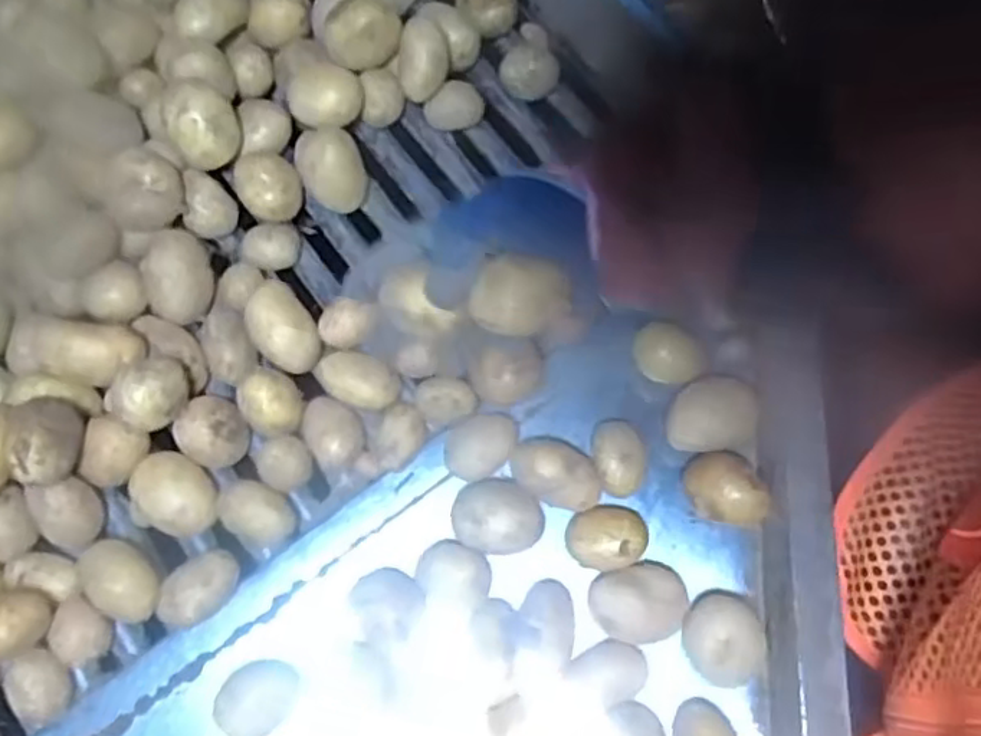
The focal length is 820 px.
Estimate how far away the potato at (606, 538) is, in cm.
46.4
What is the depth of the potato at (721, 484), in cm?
46.8
